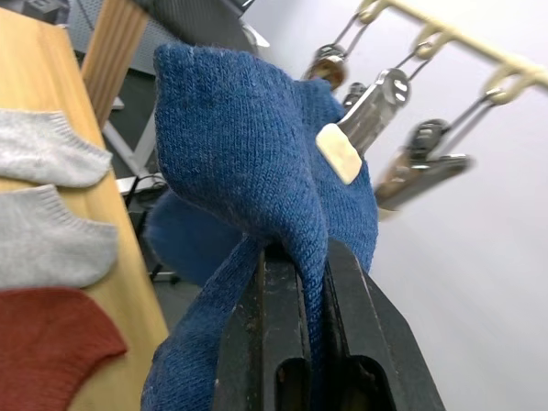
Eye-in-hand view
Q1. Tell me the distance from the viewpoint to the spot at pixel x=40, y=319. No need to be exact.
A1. ~22 centimeters

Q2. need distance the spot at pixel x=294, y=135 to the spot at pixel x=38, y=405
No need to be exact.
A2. ~20 centimeters

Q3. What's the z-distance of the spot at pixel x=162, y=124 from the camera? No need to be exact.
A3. ~9 centimeters

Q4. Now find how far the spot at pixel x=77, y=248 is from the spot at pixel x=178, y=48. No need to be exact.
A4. ~22 centimeters

